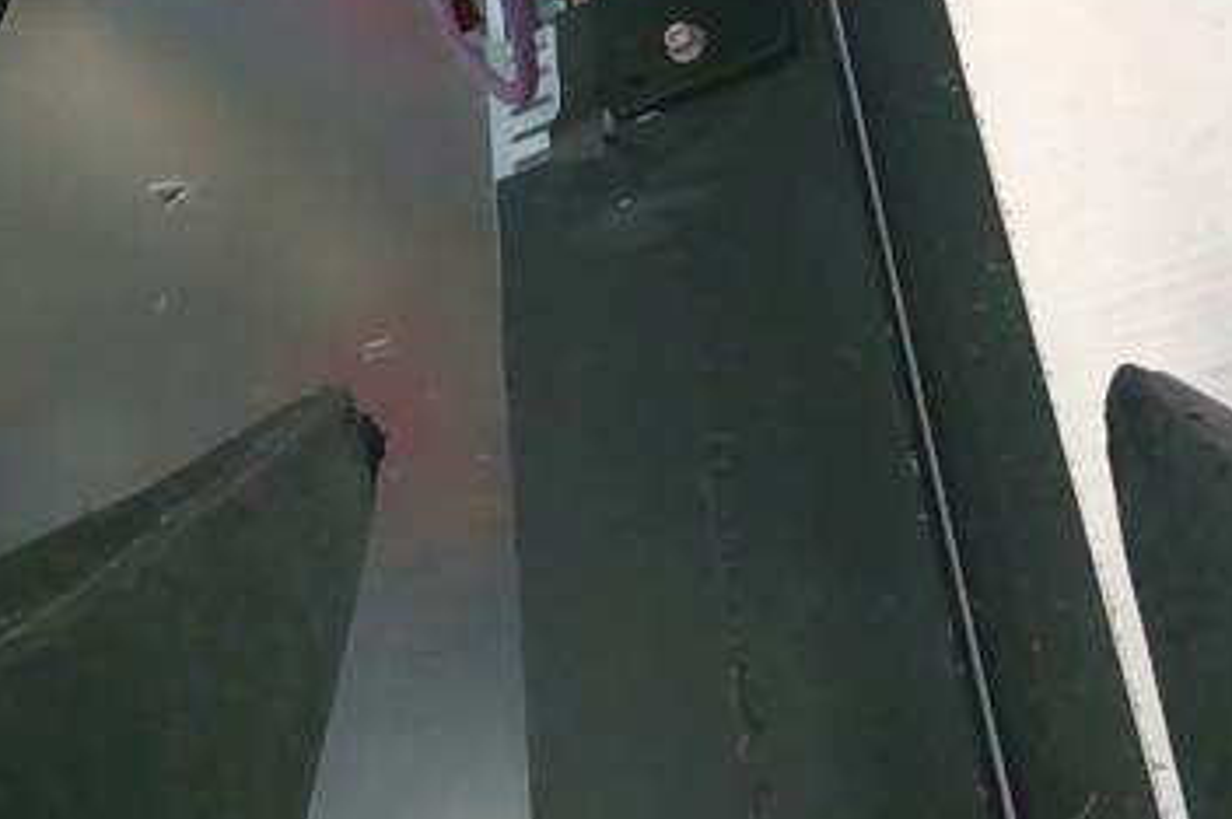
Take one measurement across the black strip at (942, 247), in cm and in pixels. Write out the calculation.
Real size ≈ 3.2 cm
Opposite edges: (894, 260), (1002, 233)
Size in pixels = √((1002 - 894)² + (260 - 233)²) = 111 px
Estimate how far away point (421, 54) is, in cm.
51.4
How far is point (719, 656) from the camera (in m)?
0.366
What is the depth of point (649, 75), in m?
0.452
